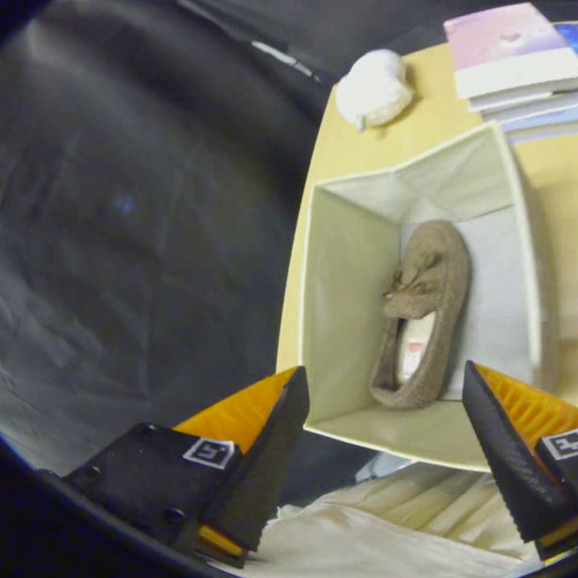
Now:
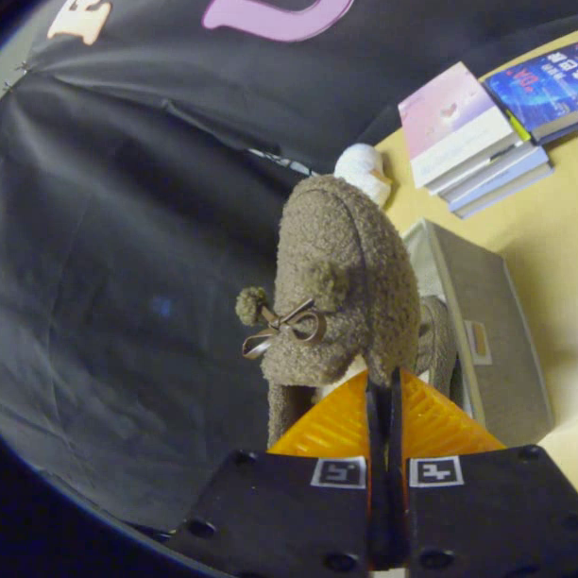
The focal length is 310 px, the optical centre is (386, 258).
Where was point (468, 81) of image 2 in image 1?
[538, 20]
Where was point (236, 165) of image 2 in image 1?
[235, 56]
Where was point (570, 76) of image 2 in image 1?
out of view
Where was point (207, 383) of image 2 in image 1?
[156, 297]
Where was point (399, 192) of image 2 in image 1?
[420, 105]
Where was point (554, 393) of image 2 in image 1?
[561, 361]
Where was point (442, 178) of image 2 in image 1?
[491, 95]
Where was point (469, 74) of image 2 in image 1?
[539, 14]
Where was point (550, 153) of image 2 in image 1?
out of view
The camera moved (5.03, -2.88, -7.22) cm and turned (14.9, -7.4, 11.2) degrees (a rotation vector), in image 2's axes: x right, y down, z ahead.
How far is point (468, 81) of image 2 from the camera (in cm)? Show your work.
Match in image 1: (538, 20)
Lens distortion: too large to triangulate
Depth by eye ≈ 40.4 cm
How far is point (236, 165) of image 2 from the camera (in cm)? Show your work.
Match in image 1: (235, 56)
Lens distortion: too large to triangulate
Depth by eye ≈ 75.1 cm
